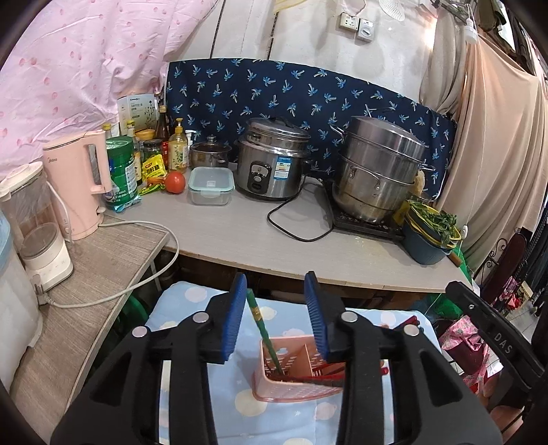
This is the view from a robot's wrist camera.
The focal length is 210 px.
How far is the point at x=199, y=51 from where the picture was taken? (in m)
0.736 m

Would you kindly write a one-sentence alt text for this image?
A dark two-jawed gripper reaches toward a pink holder in front of a cluttered counter with cooking pots and appliances.

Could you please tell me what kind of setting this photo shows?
A home kitchen counter area

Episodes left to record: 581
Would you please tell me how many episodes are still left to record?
There are 581 episodes left to record.

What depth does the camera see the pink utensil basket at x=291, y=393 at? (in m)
0.219 m

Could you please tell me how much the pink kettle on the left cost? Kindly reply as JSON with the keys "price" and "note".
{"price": null, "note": "The price cannot be determined from the photo."}

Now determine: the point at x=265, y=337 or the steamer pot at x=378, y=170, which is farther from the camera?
the steamer pot

